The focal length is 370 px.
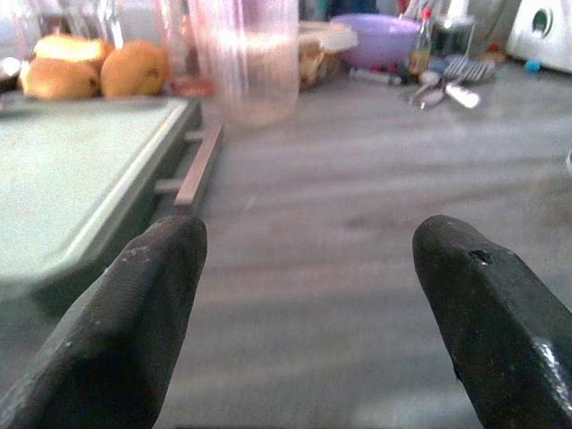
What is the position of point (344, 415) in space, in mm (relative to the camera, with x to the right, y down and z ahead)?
(20, 71, 127)

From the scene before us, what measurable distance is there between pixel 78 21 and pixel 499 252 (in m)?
0.65

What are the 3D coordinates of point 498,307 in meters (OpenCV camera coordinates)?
(0.036, 0.016, 0.062)

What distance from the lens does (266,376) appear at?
138 millimetres

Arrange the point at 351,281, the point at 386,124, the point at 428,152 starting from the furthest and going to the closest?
the point at 386,124 > the point at 428,152 > the point at 351,281

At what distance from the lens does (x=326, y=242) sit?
0.20 meters

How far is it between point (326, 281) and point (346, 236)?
0.126 ft

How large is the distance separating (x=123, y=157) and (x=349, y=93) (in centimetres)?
28.4

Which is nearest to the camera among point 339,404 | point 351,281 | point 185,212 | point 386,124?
point 339,404

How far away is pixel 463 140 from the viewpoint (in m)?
0.32

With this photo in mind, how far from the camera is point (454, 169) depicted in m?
0.27

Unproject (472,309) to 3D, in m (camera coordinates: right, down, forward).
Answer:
(0.036, 0.019, 0.070)

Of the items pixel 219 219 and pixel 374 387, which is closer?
pixel 374 387

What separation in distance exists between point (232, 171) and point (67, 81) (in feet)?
0.81

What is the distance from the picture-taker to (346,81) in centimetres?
48.2

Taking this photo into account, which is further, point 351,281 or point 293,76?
point 293,76

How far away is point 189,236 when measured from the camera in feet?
0.29

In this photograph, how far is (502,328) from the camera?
0.06m

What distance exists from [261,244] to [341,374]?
87mm

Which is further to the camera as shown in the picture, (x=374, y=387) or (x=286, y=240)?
(x=286, y=240)

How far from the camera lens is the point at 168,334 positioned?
7.2cm

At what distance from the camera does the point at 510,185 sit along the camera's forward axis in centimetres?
25.1

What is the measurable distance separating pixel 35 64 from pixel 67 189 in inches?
10.43
